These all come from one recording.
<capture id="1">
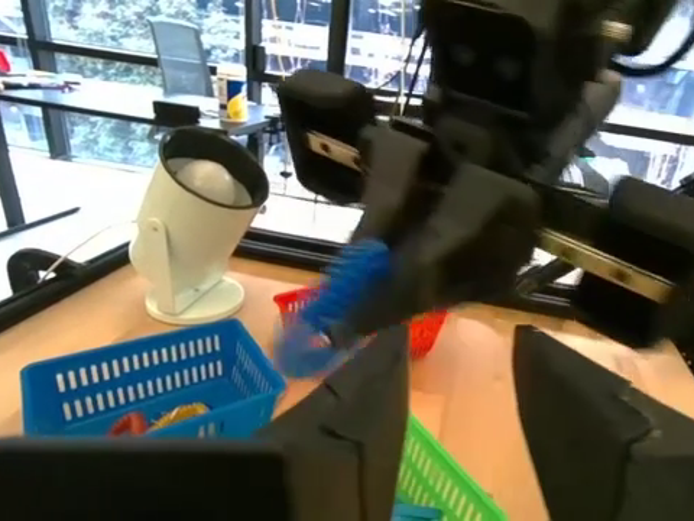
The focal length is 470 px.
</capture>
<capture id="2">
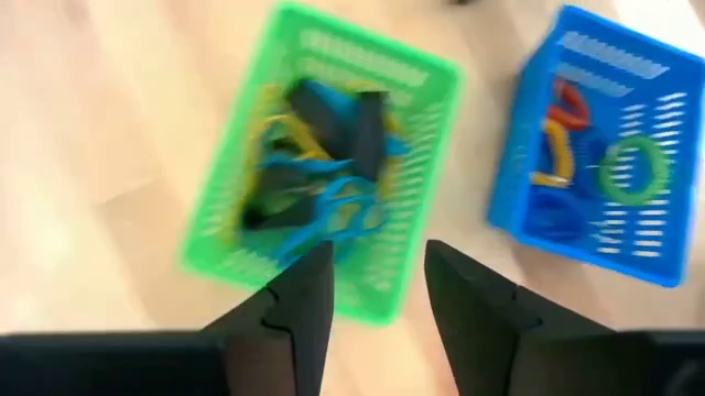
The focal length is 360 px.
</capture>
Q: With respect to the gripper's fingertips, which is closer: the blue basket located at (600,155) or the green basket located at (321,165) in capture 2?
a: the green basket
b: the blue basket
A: a
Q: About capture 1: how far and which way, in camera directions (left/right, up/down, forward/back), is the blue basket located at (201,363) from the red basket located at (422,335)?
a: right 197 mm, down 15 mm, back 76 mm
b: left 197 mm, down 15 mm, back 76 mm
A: b
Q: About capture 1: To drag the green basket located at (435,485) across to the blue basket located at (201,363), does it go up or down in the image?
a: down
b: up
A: b
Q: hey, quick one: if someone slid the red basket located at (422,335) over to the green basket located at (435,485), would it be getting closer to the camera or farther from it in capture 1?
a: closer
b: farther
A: a
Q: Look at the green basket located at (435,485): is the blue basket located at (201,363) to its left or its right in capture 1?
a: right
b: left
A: b
